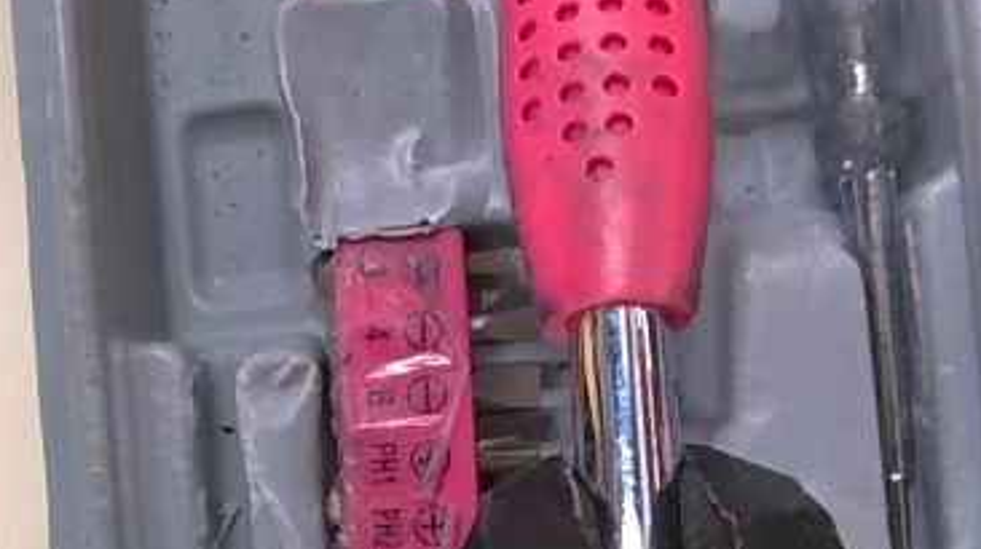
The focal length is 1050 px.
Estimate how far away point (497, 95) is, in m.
0.127
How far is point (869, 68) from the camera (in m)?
0.128
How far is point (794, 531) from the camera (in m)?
0.077
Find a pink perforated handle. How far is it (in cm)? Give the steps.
Position in the image: (604, 28)
Edge pixels: (501, 40), (705, 37)
Size in the image = √((705 − 501)² + (40 − 37)²) = 204 px
Physical size ≈ 2.2 cm
Distance = focal length × physical size / size in the image = 1050 × 2.2 / 204 = 11.3 cm
